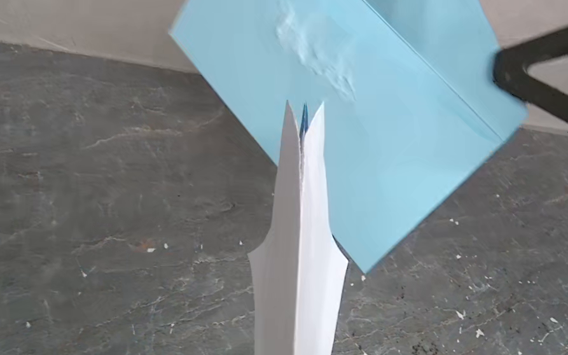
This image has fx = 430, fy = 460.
Prompt: Point column 488, row 253 from point column 439, row 105, distance in cm? Digits only.
Response: 36.1

Prompt: Are the camera and point column 289, row 39 separated by more than 10 centimetres? (yes/no)
Response: Yes.

Prompt: what depth is point column 333, row 6 at
Report lengths in cm. Digits only.
Response: 24.4

Prompt: Depth of point column 376, row 344 from the viewer in cm? Digits only.
Response: 39.9

Prompt: Estimate depth: point column 488, row 253. Report lengths in cm. Digits only.
Response: 52.0

